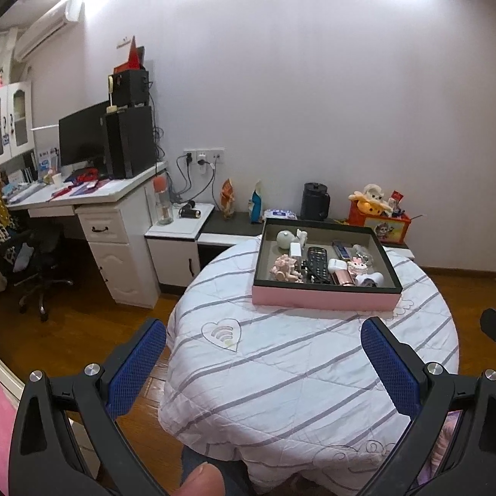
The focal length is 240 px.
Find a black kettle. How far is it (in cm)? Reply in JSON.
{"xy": [316, 200], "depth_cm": 121.6}
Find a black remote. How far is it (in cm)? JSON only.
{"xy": [316, 264], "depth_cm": 49.9}
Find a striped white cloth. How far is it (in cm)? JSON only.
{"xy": [278, 390], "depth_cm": 28.6}
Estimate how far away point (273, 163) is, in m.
1.277
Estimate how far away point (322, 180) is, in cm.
130.6
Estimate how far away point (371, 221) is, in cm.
115.7
